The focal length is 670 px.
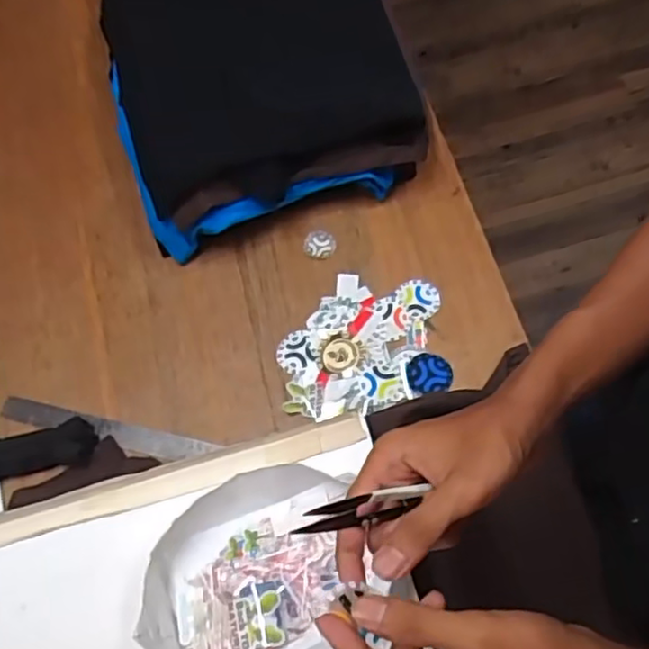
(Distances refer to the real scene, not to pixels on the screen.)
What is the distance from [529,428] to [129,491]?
0.368 meters

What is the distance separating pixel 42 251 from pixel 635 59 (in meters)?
1.717

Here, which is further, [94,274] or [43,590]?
[94,274]

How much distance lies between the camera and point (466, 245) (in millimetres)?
810

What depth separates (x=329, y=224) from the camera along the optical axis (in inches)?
33.82

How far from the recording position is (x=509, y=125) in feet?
5.921

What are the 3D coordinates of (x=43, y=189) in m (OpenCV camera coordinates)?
(-0.345, -0.166, 0.930)

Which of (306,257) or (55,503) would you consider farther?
(306,257)

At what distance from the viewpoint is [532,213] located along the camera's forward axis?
1.683m

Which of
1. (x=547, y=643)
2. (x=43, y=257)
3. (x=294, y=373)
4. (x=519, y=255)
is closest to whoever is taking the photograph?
(x=547, y=643)

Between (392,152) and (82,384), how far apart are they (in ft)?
1.474

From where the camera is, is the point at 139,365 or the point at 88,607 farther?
the point at 139,365

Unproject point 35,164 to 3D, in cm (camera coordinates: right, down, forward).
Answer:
(-36.0, -20.1, 94.7)

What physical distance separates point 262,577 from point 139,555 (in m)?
0.104

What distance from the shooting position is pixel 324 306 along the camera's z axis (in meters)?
0.810

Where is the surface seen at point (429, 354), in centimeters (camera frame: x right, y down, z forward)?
(12.6, 3.6, 76.8)

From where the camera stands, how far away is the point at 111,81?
97.2cm

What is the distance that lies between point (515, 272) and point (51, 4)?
107.7 cm

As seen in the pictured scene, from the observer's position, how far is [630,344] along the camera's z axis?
0.401 meters

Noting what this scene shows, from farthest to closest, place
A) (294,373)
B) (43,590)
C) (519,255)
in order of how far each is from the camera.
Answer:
(519,255) → (294,373) → (43,590)

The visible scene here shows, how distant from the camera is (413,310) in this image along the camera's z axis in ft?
2.606

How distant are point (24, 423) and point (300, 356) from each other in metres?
0.316

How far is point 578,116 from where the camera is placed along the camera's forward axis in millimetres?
1808
